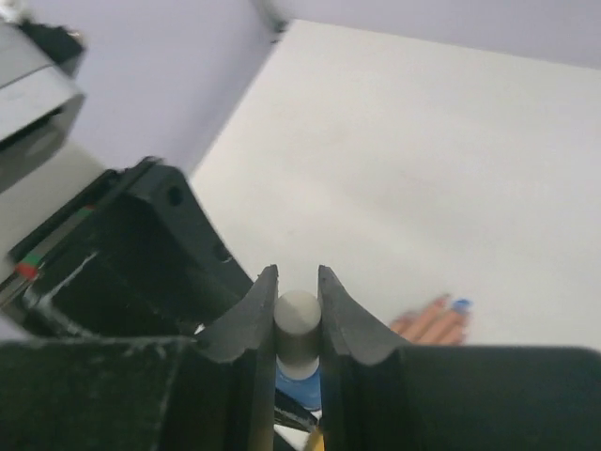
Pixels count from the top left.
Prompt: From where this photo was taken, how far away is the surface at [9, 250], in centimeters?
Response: 11.8

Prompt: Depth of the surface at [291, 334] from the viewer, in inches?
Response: 4.2

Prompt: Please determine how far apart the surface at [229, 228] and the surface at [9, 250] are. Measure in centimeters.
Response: 59.6

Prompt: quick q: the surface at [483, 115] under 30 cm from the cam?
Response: No

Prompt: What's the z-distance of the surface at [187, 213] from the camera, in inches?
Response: 6.1

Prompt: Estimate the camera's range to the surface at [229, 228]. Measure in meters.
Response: 0.712

